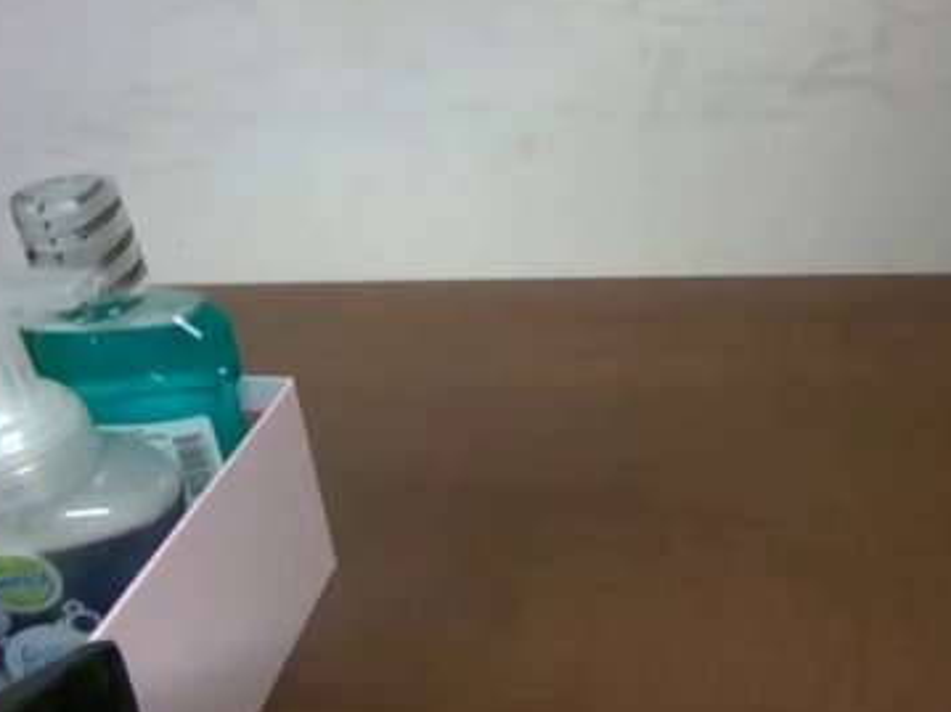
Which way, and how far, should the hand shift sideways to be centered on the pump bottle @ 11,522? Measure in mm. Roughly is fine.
The left/right displacement of the pump bottle @ 11,522 relative to the tool tip is 154 mm to the left.
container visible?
yes
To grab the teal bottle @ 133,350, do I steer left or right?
The teal bottle @ 133,350 lies to the gripper's left.
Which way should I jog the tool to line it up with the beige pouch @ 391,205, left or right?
This photo doesn't show any beige pouch.
